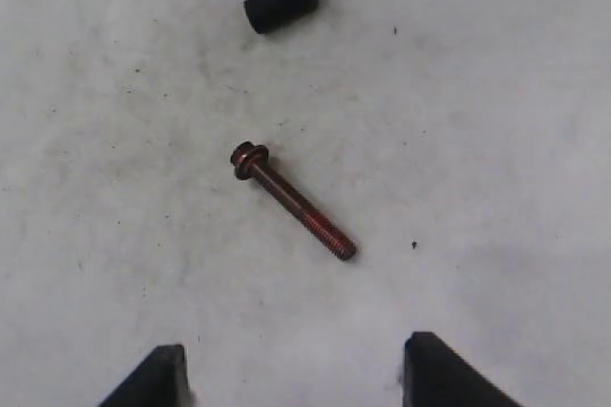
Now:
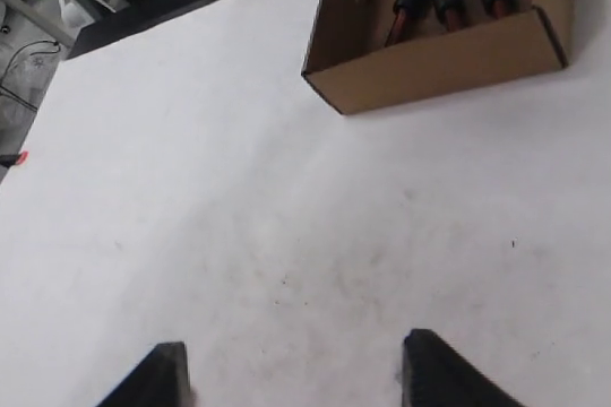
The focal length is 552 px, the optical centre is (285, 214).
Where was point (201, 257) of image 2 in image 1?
[39, 32]
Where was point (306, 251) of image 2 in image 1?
[174, 30]
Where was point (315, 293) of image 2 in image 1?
[184, 78]
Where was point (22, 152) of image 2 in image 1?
out of view
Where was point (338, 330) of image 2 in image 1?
[211, 118]
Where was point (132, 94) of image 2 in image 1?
out of view
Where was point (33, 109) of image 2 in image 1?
out of view
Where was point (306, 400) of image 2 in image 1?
[171, 191]
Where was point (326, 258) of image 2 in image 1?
[198, 39]
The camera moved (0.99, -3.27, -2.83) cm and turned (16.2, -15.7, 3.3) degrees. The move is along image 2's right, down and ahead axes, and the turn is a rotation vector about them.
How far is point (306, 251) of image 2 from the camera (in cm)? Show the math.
Same point in image 1: (174, 30)
Lens distortion: small
Without the rotation = (174, 30) rotated by (-16.2, 15.7, -3.3) degrees = (324, 197)
Shift in y = 197 - 251 = -54 px
Pixels from centre = 197 - 214 = -17 px
Depth = (focal length * move down - pixels from centre * move ahead) / shift = (552 * (-3.27) - (-17) * (-2.83)) / (-54) = (-1805.04 - 48.11) / (-54) = -1853.15 / (-54) = 34.3 cm
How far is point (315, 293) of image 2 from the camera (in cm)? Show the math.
Same point in image 1: (184, 78)
Lens distortion: small
Without the rotation = (184, 78) rotated by (-16.2, 15.7, -3.3) degrees = (335, 240)
Shift in y = 240 - 293 = -53 px
Pixels from centre = 240 - 214 = 26 px
Depth = (focal length * move down - pixels from centre * move ahead) / shift = (552 * (-3.27) - 26 * (-2.83)) / (-53) = (-1805.04 - (-73.58)) / (-53) = -1731.46 / (-53) = 32.7 cm
